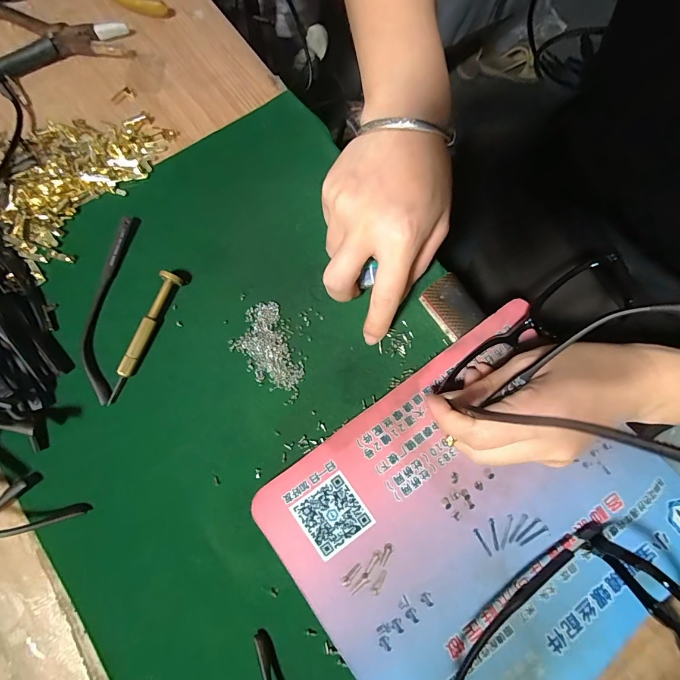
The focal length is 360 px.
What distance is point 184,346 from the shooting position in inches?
9.67

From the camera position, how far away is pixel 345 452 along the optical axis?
228 millimetres

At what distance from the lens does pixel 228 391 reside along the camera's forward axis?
239mm

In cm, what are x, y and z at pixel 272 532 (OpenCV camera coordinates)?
(-4.2, 11.8, 21.8)

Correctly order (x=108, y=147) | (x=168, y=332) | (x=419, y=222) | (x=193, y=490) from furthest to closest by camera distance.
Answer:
(x=108, y=147)
(x=168, y=332)
(x=193, y=490)
(x=419, y=222)

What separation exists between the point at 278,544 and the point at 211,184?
0.257 metres

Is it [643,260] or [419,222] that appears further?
[643,260]

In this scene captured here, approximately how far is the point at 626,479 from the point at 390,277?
20.3 cm

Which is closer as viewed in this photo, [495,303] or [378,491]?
[378,491]

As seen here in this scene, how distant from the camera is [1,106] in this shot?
11.15 inches

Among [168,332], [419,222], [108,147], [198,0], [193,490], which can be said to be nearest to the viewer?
[419,222]

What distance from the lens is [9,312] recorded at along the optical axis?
0.236 m

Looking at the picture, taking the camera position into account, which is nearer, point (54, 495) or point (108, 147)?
point (54, 495)

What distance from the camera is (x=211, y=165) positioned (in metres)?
0.277

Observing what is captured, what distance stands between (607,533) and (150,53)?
49.1cm

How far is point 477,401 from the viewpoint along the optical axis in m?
0.208

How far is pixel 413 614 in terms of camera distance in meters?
0.211

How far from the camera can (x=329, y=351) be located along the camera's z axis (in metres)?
0.249

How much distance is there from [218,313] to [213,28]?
0.257m

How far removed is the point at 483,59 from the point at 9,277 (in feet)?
5.108

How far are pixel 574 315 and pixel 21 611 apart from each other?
1.417 ft

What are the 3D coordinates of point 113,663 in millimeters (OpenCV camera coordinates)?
(-131, 187, 203)

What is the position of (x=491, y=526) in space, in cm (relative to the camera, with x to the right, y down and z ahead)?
(9.5, 11.7, 22.3)
